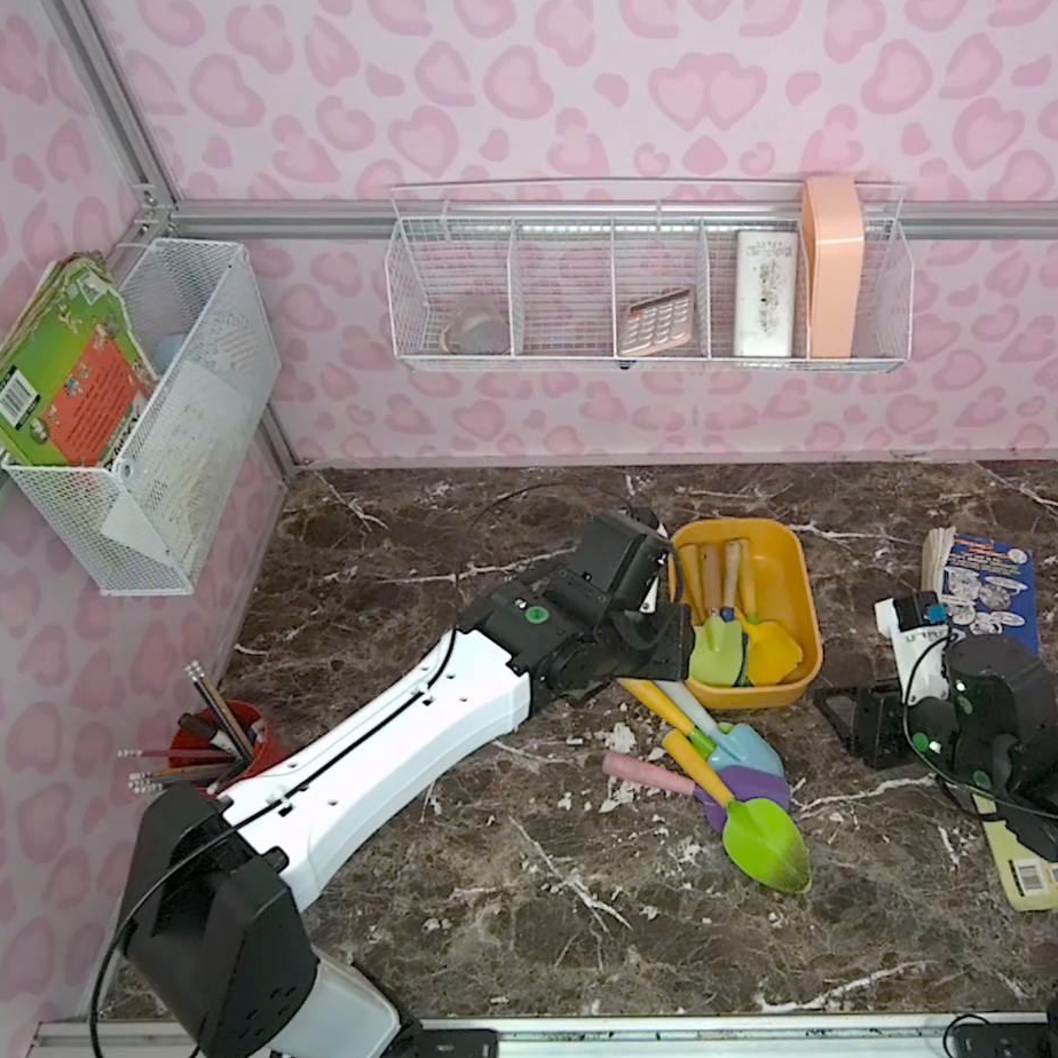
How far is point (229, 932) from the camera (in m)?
0.410
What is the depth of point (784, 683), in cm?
96.2
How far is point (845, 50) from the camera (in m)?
0.863
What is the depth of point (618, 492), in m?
1.208
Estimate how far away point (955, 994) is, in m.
0.795
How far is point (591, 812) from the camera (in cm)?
90.6
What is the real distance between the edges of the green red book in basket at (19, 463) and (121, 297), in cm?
18.4
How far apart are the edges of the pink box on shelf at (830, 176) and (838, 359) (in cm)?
18.5
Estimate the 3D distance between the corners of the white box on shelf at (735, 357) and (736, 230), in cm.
13.7
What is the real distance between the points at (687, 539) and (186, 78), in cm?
72.6
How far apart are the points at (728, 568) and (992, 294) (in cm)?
47.8
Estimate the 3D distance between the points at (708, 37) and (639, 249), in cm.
22.7
